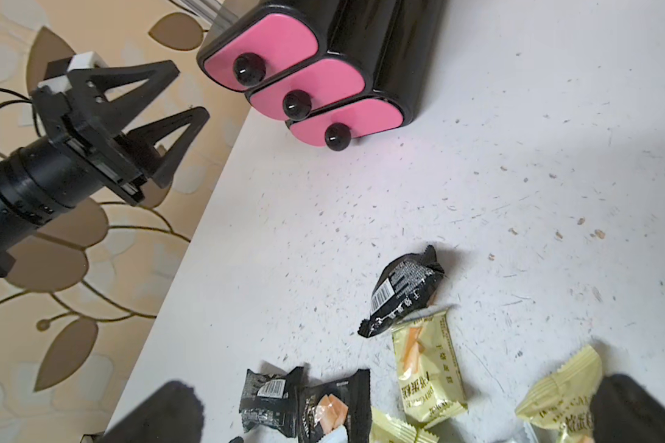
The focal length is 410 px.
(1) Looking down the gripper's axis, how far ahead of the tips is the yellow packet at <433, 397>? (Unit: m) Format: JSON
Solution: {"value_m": 0.118}
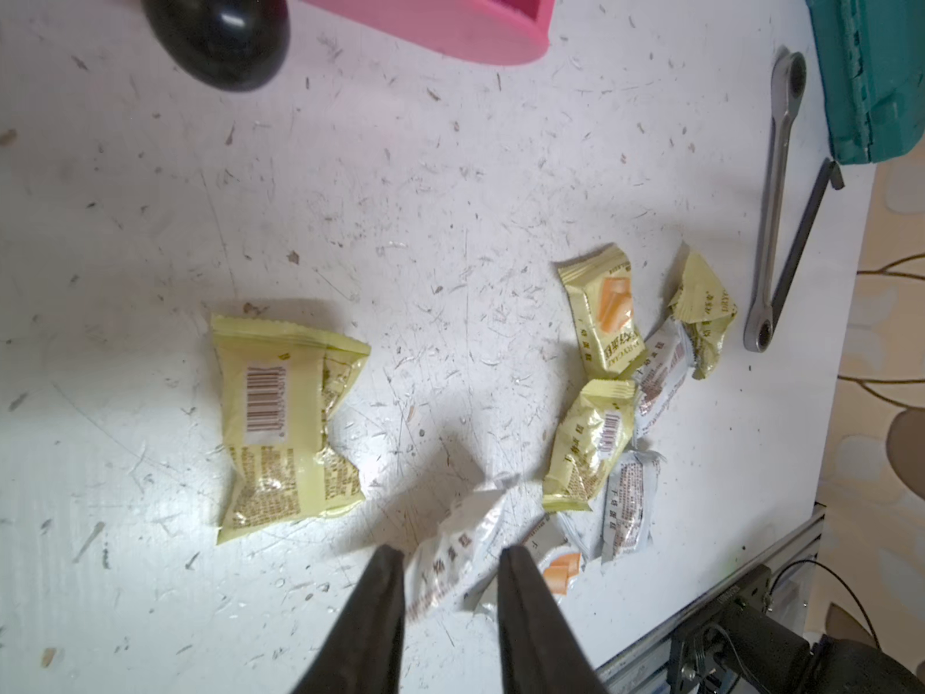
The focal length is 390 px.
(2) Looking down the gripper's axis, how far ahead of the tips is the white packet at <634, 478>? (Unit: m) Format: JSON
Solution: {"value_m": 0.138}
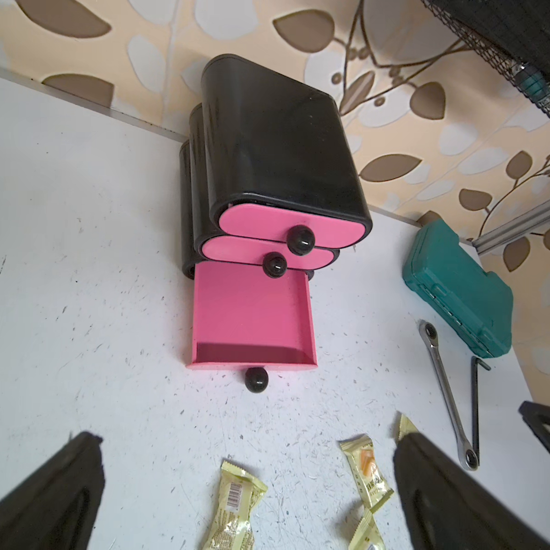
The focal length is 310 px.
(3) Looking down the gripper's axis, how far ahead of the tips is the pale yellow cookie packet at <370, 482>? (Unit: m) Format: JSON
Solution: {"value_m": 0.187}
